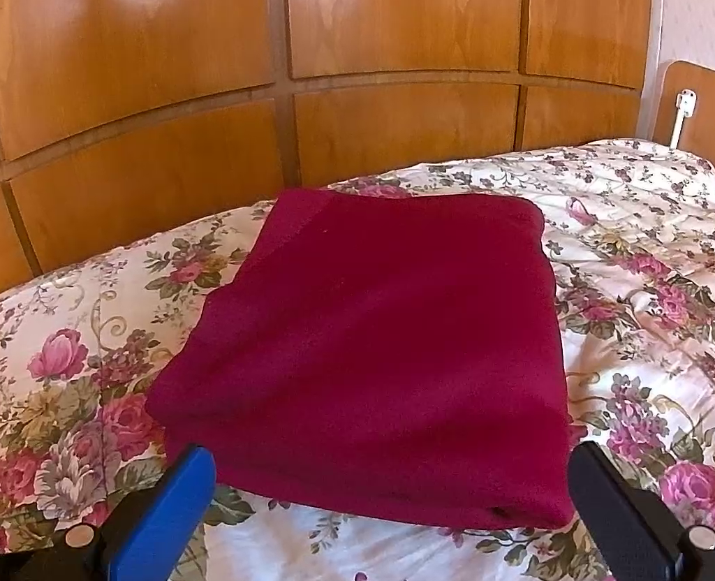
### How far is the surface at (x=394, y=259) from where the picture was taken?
0.253 meters

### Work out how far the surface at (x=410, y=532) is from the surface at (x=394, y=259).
0.151 meters

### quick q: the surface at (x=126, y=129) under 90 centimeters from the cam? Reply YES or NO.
YES

